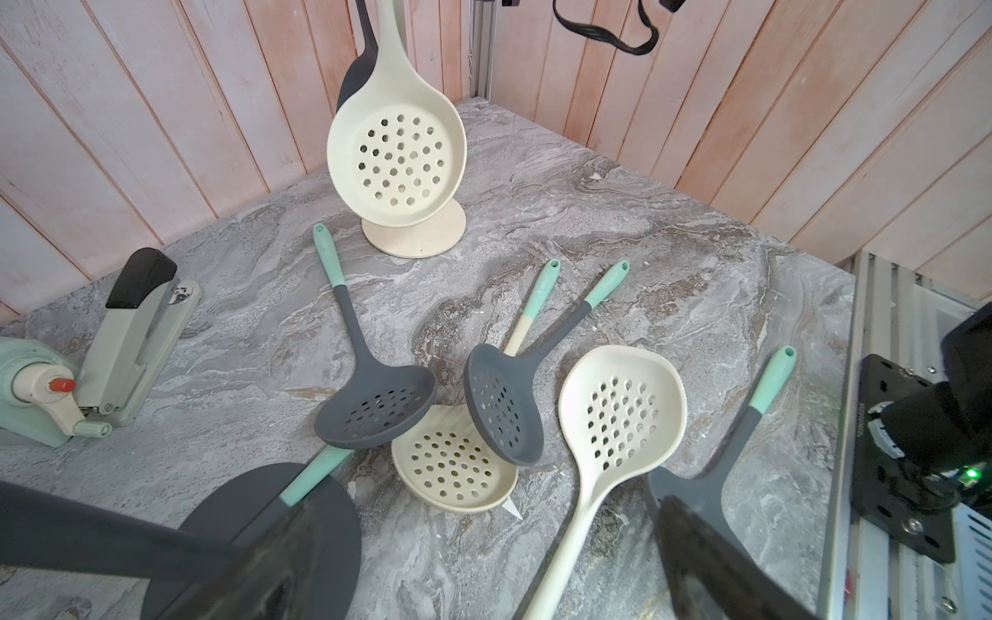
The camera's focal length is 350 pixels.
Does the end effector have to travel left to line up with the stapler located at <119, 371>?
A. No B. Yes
B. Yes
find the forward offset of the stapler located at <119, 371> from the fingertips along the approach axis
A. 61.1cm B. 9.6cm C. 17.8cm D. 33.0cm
C. 17.8cm
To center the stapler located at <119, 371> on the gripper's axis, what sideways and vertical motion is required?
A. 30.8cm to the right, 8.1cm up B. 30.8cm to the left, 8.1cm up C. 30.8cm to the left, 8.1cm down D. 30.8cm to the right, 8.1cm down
C. 30.8cm to the left, 8.1cm down
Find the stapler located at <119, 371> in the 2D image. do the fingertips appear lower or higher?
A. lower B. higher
A. lower
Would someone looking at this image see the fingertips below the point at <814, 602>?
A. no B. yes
A. no
